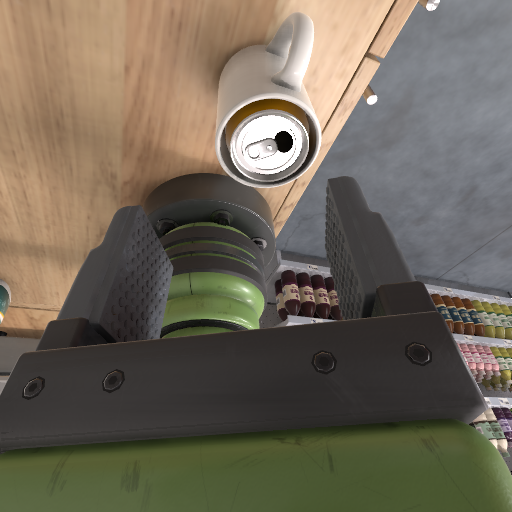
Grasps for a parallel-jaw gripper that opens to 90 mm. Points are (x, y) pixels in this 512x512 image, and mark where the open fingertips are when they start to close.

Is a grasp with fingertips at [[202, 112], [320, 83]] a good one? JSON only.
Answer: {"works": true}

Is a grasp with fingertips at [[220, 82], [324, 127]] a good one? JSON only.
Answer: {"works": true}

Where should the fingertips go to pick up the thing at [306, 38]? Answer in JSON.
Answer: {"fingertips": [[208, 118], [323, 112]]}

